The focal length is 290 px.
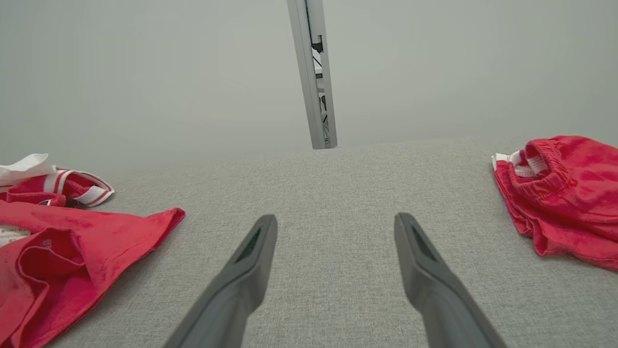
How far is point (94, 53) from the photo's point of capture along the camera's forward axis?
69.3cm

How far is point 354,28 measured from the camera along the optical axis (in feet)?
2.013

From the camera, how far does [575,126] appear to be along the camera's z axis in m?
0.635

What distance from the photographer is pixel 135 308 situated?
222 millimetres

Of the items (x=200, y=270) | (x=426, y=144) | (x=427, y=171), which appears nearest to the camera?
(x=200, y=270)

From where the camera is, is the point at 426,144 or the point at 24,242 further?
the point at 426,144

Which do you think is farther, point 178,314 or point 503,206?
point 503,206

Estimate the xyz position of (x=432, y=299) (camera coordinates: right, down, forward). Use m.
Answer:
(0.031, 0.032, 0.072)

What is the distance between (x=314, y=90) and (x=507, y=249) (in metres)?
0.560

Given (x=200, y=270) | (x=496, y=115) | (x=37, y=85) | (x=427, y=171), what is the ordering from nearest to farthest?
(x=200, y=270)
(x=427, y=171)
(x=496, y=115)
(x=37, y=85)

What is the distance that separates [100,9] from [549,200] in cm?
85.3

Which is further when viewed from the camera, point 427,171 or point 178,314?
point 427,171

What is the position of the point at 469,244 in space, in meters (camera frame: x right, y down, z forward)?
(0.126, 0.055, 0.220)

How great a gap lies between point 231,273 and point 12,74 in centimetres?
100.0

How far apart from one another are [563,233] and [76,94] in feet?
3.173

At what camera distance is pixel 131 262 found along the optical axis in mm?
241

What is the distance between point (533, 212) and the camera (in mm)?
218

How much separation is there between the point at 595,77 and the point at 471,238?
66.5cm

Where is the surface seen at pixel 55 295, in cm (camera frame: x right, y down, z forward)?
(-18.8, 9.0, 22.4)

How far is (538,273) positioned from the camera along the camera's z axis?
0.188 m

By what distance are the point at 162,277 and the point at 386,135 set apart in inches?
23.67

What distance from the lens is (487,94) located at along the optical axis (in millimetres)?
637

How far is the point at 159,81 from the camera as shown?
2.335 ft
